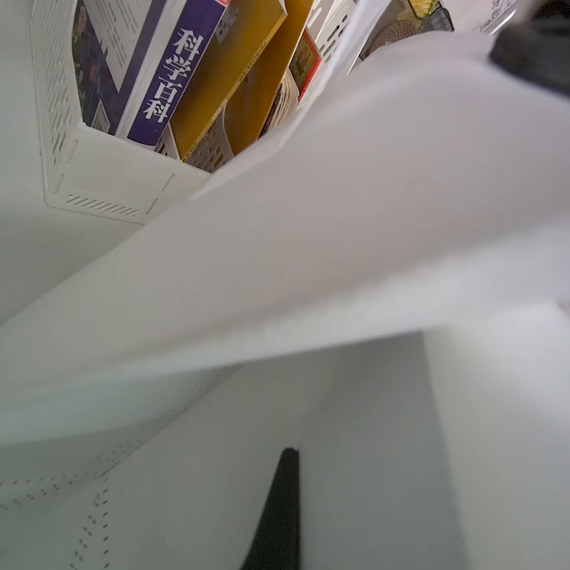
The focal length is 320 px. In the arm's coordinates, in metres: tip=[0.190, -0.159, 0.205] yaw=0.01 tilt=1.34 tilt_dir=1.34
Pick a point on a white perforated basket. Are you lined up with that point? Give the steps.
White perforated basket: pixel (106, 176)
Going straight down, the gripper lands at: (71, 536)
Error right in the picture ≈ -0.093 m, after correcting for the viewing angle (in raw pixels, the point is right of the landing spot)
Error up in the picture ≈ 0.227 m
Picture right, in the arm's axes = (cos(yaw), sin(yaw)) = (cos(0.01), sin(0.01)) = (1.000, 0.010)
Picture up, in the arm's axes = (-sin(yaw), cos(yaw)) = (-0.010, 1.000)
Move = error right × picture right + error up × picture up = -0.093 × (1.000, 0.010) + 0.227 × (-0.010, 1.000) = (-0.095, 0.226) m
New position = tip + move = (0.190, -0.159) + (-0.095, 0.226) = (0.095, 0.067) m
Distance to move = √((-0.095)² + 0.226²) = 0.245 m
Lined up (within 0.02 m)? 0.245 ≥ 0.02, so no
